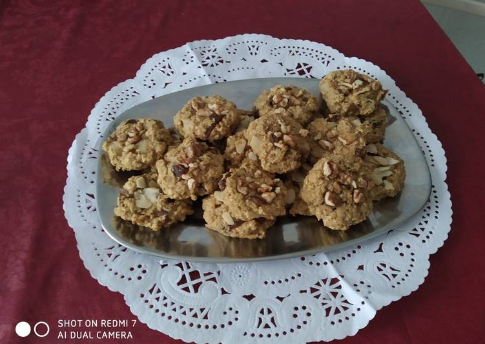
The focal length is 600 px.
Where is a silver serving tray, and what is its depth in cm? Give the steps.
Position in the image: (284, 227)
Endpoints: (98, 196), (429, 189)
Size in pixels = sqrt((429 - 98)**2 + (196 - 189)**2) = 331 px
Actual size ~ 29.6 cm
Distance from the camera = focal length * actual size / size in pixels = 600 * 29.6 / 331 = 53.7 cm
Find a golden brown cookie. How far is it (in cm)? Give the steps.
Position in the image: (338, 191)
Endpoints: (327, 156), (347, 228)
Size in pixels = sqrt((347 - 327)**2 + (228 - 156)**2) = 75 px
Actual size ~ 6.4 cm
Distance from the camera = focal length * actual size / size in pixels = 600 * 6.4 / 75 = 51.2 cm
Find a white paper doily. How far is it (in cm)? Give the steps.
Position in the image: (263, 283)
Endpoints: (70, 150), (418, 283)
Size in pixels = sqrt((418 - 70)**2 + (283 - 150)**2) = 373 px
Actual size ~ 32.7 cm
Distance from the camera = focal length * actual size / size in pixels = 600 * 32.7 / 373 = 52.6 cm
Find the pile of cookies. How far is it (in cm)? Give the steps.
Position in the image: (260, 160)
Endpoints: (115, 168), (400, 158)
Size in pixels = sqrt((400 - 115)**2 + (168 - 158)**2) = 285 px
Actual size ~ 25.5 cm
Distance from the camera = focal length * actual size / size in pixels = 600 * 25.5 / 285 = 53.7 cm
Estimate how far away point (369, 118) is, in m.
0.592
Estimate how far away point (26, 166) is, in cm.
59.7
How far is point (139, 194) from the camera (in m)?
0.533
